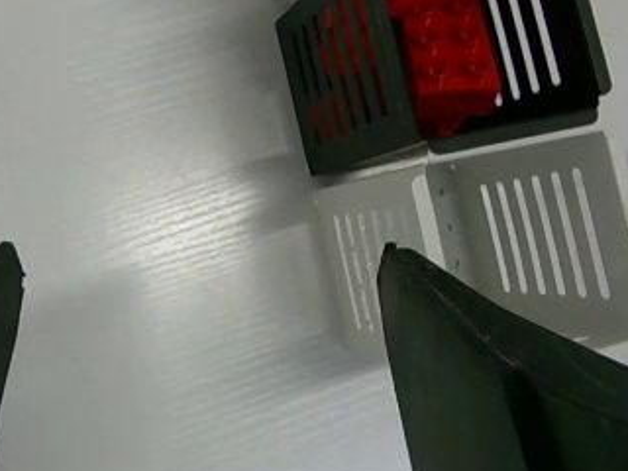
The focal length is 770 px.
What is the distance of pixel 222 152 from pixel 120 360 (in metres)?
0.101

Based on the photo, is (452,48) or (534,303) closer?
(452,48)

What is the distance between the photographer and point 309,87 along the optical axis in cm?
33.4

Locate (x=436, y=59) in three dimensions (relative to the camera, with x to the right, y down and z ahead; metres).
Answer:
(0.047, -0.068, 0.298)

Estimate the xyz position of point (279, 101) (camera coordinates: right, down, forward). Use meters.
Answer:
(-0.016, -0.062, 0.352)

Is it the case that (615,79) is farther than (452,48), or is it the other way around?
(615,79)

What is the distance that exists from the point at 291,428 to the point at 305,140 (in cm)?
12.8

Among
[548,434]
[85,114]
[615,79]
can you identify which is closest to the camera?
[548,434]

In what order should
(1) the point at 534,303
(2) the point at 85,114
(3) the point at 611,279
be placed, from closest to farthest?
1. (3) the point at 611,279
2. (2) the point at 85,114
3. (1) the point at 534,303

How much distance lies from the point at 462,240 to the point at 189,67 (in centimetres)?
15.3

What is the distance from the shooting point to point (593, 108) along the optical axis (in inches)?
11.09

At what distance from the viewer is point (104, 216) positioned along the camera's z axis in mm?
323

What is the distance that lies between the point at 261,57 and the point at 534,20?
120 mm

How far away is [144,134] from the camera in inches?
13.00

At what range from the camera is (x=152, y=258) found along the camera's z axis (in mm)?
329

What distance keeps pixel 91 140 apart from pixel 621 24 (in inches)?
11.31

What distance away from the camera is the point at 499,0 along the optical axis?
31.7 centimetres

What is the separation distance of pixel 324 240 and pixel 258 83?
0.078 m

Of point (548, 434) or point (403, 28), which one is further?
point (403, 28)

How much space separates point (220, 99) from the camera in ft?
1.124

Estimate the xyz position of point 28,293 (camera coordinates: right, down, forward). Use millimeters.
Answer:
(-118, 24, 311)

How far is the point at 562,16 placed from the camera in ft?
0.948

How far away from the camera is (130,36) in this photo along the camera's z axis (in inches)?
12.98
